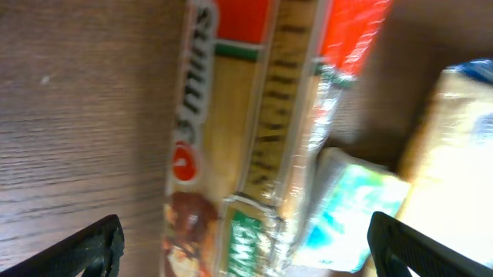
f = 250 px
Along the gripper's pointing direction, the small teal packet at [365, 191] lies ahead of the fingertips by 0.046 m.
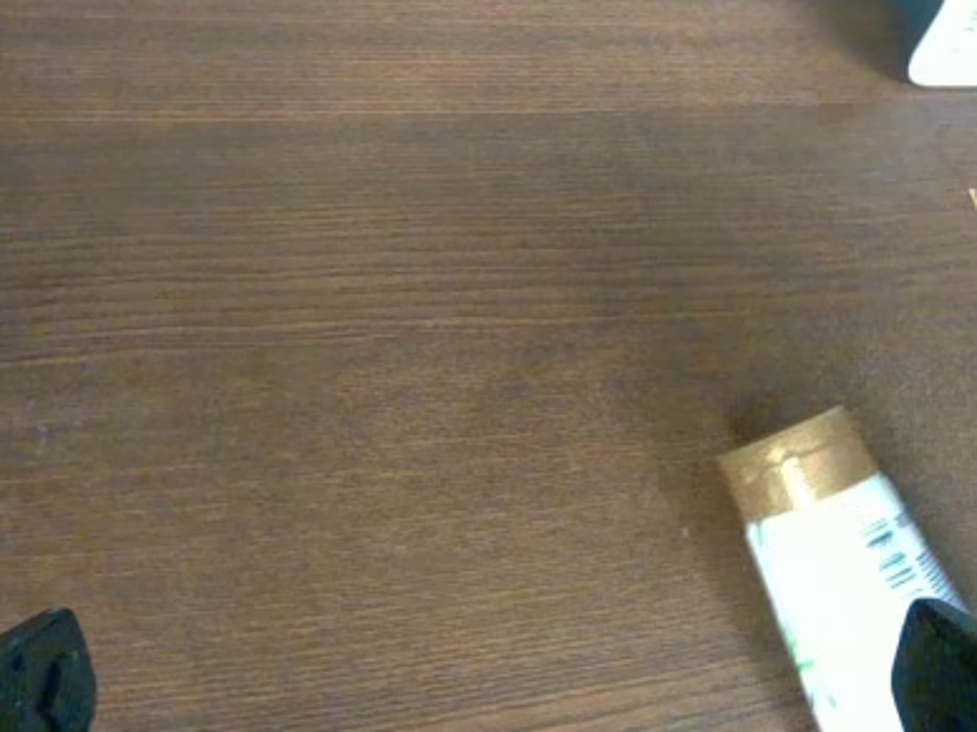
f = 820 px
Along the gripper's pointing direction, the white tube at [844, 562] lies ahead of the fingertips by 0.144 m.
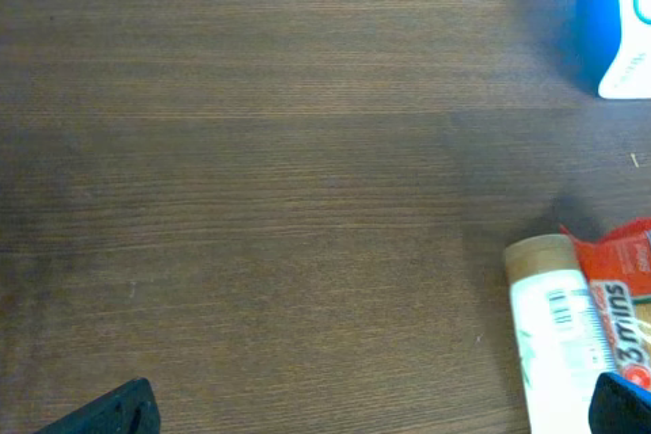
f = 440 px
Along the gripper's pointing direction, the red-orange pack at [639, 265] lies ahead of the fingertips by 0.183 m.
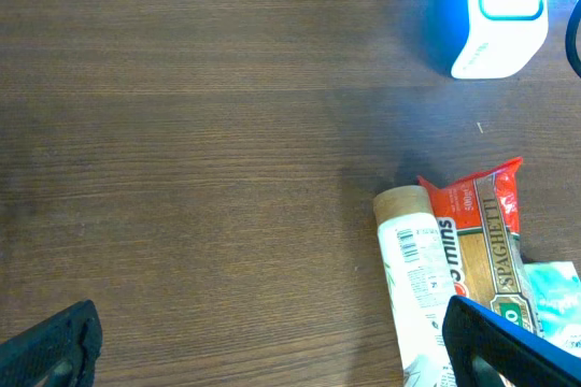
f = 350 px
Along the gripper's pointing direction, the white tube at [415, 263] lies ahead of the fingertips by 0.155 m.
